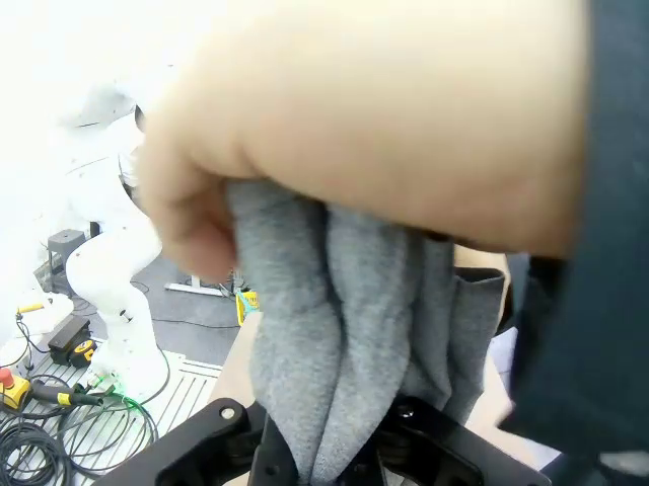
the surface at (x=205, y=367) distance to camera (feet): 2.8
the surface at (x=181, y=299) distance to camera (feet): 8.6
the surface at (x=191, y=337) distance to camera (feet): 7.3
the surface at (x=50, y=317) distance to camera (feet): 2.7
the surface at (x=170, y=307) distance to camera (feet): 8.2
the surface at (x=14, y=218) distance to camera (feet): 2.4
